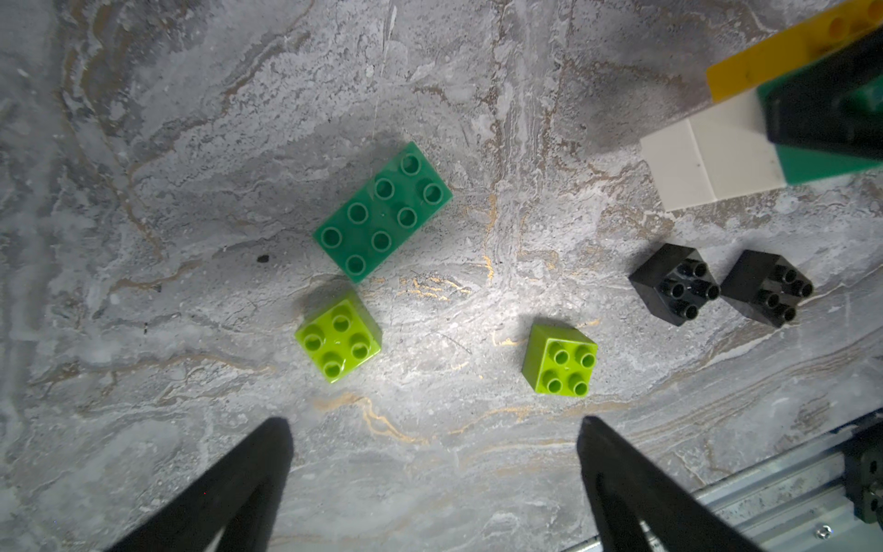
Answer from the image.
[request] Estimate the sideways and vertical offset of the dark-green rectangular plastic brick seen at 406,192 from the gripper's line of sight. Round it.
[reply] 0.01m to the left and 0.05m up in the tool frame.
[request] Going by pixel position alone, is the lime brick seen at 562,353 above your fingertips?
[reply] Yes.
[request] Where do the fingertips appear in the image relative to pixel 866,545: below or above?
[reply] In the image, the fingertips are above pixel 866,545.
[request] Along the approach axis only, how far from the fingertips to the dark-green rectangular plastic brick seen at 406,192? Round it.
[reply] 0.08m more.
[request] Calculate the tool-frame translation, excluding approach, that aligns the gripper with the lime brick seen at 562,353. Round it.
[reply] The alignment correction needed for the lime brick seen at 562,353 in the end effector's frame is 0.07m to the right and 0.03m down.
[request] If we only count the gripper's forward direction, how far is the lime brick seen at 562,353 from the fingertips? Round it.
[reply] Something like 0.07m.
